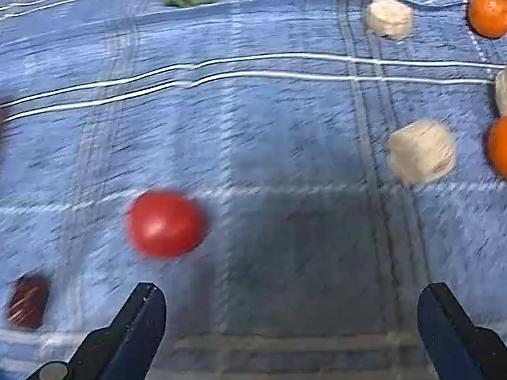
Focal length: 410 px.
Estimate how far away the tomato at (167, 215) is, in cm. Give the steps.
True size: about 2.9 cm
Opposite edges: (167, 189), (167, 259)
Size in the image = 259 - 189 = 70 px
Distance from the camera = focal length * true size / size in the image = 410 * 2.9 / 70 = 17.0 cm
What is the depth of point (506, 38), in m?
0.243
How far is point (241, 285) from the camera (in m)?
0.164
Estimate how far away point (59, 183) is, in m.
0.194
